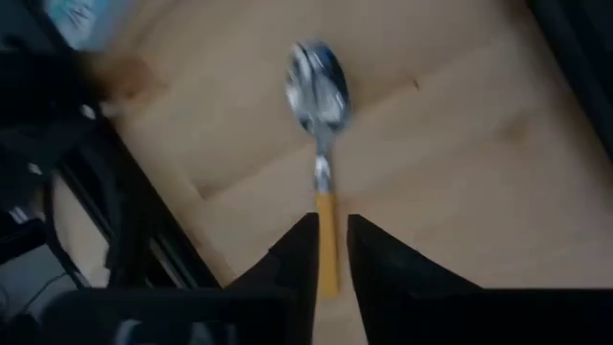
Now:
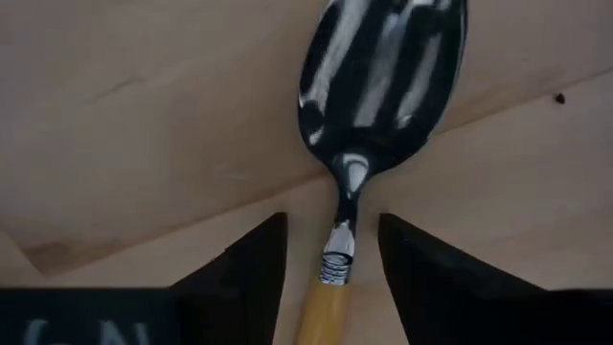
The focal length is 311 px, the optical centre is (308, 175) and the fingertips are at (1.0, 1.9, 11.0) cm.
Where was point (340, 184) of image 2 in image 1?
[317, 141]
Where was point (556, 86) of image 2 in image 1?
[413, 75]
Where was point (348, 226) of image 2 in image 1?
[323, 162]
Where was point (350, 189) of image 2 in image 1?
[322, 145]
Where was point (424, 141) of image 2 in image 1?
[346, 119]
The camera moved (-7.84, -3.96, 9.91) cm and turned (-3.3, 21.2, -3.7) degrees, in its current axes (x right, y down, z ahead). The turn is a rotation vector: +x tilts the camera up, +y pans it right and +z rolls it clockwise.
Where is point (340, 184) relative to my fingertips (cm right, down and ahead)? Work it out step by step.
Same point in image 1: (317, 141)
Lens distortion: small
With the camera's turn undone = (317, 141) rotated by (3.3, -21.2, 3.7) degrees = (200, 117)
Disparity in x = 200 - 340 = -140 px
Pixels from centre = 200 - 308 = -108 px
Depth = (focal length * move right - pixels from centre * move ahead) / disparity = (311 * (-7.84) - (-108) * 9.91) / (-140) = (-2438.24 - (-1070.28)) / (-140) = -1367.96 / (-140) = 9.8 cm
Right of the camera = (x - centre x) * depth / focal length = (340 - 308) * 9.8 / 311 = 1.0 cm
Down from the camera = (y - centre y) * depth / focal length = (184 - 175) * 9.8 / 311 = 0.3 cm
From the fingertips = (right, down, depth) - fingertips = (1.0, 0.3, 9.8) - (1.0, 1.9, 11.0) = (0.0, -1.6, -1.2) cm
Is that point where the fingertips would close? no
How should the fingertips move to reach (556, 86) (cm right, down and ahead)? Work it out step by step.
Same point in image 1: (413, 75)
Lens distortion: small
With the camera's turn undone = (413, 75) rotated by (3.3, -21.2, 3.7) degrees = (302, 64)
Disparity in x = 302 - 556 = -254 px
Pixels from centre = 302 - 308 = -6 px
Depth = (focal length * move right - pixels from centre * move ahead) / disparity = (311 * (-7.84) - (-6) * 9.91) / (-254) = (-2438.24 - (-59.46)) / (-254) = -2378.78 / (-254) = 9.4 cm
Right of the camera = (x - centre x) * depth / focal length = (556 - 308) * 9.4 / 311 = 7.5 cm
Down from the camera = (y - centre y) * depth / focal length = (86 - 175) * 9.4 / 311 = -2.7 cm
From the fingertips = (right, down, depth) - fingertips = (7.5, -2.7, 9.4) - (1.0, 1.9, 11.0) = (6.5, -4.6, -1.6) cm
Is that point where the fingertips would close? no
